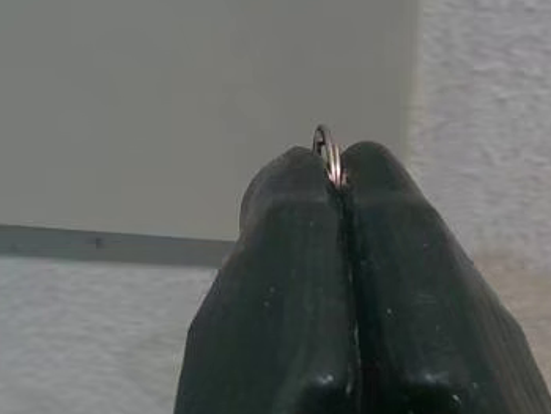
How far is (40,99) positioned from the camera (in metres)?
0.123

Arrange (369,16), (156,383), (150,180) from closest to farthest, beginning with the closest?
(369,16)
(150,180)
(156,383)

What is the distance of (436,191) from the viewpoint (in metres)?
0.127

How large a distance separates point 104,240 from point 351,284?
8.6 cm

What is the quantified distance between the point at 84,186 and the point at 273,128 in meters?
0.043

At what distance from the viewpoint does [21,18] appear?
0.376 feet

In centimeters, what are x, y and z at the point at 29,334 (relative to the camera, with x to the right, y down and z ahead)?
(-6.1, 3.1, 16.2)

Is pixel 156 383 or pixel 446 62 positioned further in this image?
pixel 156 383

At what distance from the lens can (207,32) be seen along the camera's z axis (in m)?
0.111

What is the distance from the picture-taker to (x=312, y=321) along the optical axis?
0.062 m

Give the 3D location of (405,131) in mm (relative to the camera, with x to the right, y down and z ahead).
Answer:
(24, -14, 120)

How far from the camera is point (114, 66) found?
117 millimetres

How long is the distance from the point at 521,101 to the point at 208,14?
0.060 metres

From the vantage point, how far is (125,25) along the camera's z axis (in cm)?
11.3

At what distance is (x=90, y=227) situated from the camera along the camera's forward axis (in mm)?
140

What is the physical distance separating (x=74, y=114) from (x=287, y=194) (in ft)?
0.200

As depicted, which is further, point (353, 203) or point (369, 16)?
point (369, 16)
